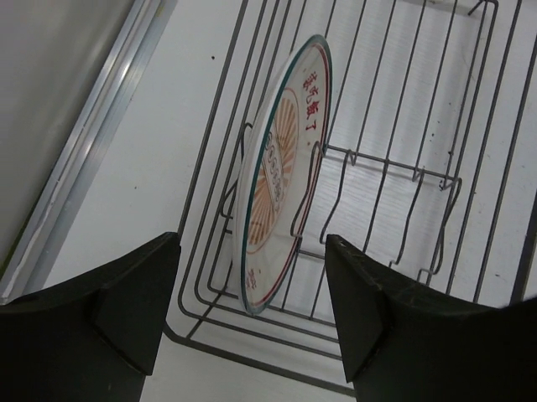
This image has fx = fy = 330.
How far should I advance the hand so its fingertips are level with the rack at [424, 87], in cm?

23.9

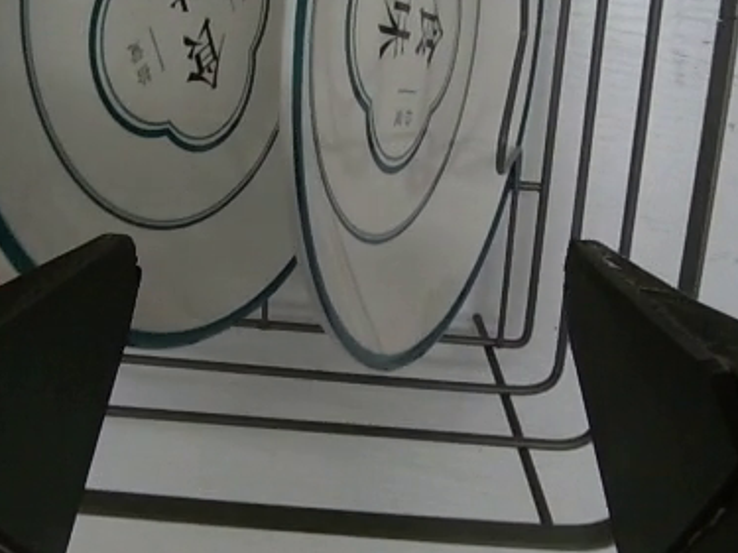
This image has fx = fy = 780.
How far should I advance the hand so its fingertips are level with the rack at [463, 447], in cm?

3.4

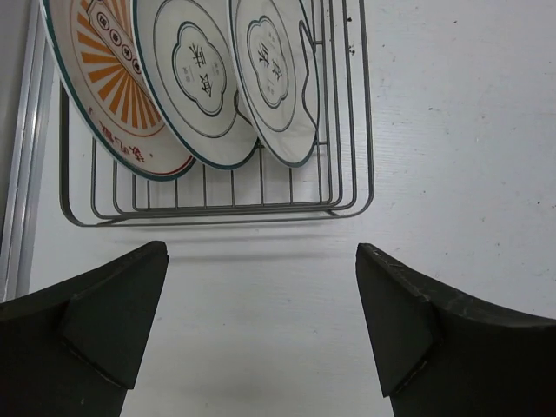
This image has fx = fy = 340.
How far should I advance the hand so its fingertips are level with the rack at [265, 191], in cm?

17.3

